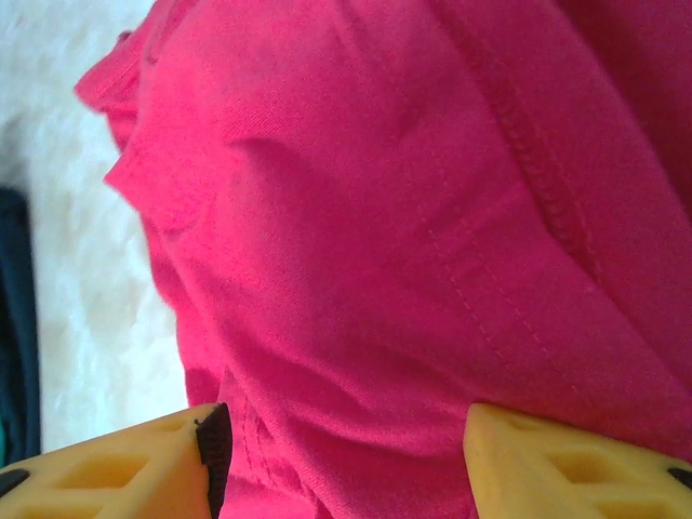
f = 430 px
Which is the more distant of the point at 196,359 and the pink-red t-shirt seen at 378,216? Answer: The point at 196,359.
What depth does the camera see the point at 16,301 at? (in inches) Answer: About 11.1 inches.
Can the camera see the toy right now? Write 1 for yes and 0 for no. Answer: 0
